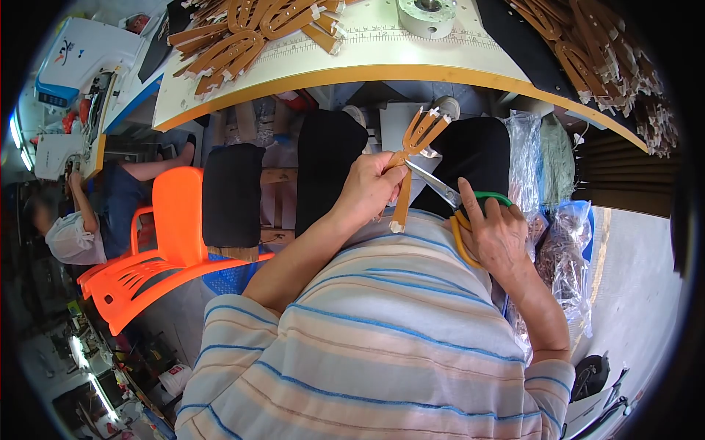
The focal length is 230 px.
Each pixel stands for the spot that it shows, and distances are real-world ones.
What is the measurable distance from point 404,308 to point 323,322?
2.74 inches

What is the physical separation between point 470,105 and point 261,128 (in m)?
1.005

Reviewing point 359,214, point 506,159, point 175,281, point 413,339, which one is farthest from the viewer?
point 175,281

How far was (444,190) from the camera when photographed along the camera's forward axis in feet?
0.898

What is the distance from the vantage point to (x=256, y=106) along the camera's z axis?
1.028 metres

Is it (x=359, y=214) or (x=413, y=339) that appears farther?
(x=359, y=214)

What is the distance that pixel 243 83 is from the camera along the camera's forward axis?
0.745 ft

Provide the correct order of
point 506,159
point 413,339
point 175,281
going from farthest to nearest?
point 175,281, point 506,159, point 413,339

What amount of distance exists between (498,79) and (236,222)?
0.661 meters

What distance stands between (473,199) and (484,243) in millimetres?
58

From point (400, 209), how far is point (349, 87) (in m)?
0.884

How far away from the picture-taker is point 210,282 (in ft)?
3.699

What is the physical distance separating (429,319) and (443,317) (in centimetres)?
1.4

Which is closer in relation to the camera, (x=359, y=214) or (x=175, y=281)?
(x=359, y=214)

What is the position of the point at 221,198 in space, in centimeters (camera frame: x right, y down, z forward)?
(-36.1, -7.0, 59.5)

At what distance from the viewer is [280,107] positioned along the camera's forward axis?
0.930 m

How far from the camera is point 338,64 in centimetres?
19.8

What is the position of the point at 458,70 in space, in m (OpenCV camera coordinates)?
(0.117, -0.157, 0.172)

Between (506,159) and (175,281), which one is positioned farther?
(175,281)

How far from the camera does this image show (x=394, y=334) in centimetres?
16.9

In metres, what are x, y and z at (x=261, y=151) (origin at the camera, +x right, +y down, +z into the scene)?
(-0.238, -0.202, 0.599)

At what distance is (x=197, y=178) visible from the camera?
0.645 m

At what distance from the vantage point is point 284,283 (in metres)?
0.269
